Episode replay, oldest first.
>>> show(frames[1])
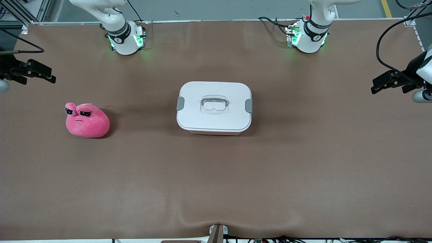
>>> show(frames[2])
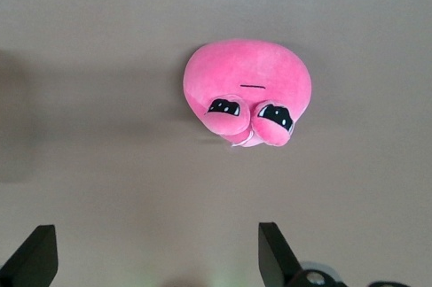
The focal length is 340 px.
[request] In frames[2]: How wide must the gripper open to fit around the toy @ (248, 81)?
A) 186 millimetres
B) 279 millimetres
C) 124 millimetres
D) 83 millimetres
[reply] A) 186 millimetres
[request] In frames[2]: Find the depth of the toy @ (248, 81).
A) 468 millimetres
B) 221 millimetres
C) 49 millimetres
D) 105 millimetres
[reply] A) 468 millimetres
